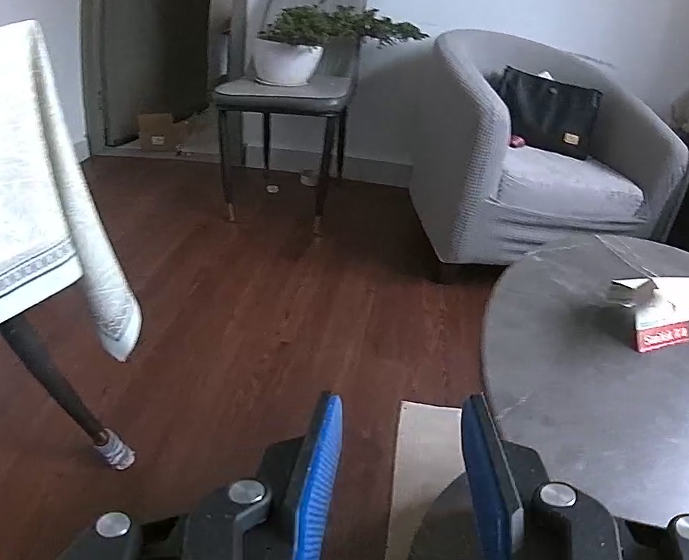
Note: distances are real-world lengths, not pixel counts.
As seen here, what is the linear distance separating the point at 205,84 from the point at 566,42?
2.012 m

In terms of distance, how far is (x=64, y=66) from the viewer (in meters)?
1.640

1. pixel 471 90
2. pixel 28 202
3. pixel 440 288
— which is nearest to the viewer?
pixel 28 202

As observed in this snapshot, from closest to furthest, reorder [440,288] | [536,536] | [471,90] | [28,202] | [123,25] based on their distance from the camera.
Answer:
1. [536,536]
2. [28,202]
3. [471,90]
4. [440,288]
5. [123,25]

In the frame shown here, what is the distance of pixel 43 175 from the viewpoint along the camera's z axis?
393 millimetres

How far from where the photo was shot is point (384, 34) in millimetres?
1296

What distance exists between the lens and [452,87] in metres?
1.018

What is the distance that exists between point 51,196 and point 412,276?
101.0cm

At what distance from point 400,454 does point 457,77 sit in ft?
2.754

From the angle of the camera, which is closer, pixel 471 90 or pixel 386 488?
pixel 386 488

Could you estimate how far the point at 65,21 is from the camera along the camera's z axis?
1.528 m

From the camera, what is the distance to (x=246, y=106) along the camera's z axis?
1244 mm

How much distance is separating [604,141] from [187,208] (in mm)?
1410

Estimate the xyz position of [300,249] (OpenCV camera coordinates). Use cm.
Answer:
(-13.3, -9.1, 136.4)

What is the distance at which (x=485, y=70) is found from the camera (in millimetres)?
1275

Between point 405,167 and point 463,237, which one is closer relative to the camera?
point 463,237

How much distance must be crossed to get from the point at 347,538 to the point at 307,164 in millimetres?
1463

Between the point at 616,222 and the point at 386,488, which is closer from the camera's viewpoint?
the point at 386,488

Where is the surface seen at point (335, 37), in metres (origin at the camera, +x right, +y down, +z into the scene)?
(-0.044, -0.742, 1.279)

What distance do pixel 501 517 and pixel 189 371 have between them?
0.948m

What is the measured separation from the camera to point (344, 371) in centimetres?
97.0

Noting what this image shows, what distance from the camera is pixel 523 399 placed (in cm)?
25.5

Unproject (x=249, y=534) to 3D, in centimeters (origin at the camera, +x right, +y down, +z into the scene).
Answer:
(-1.8, 4.5, 7.3)
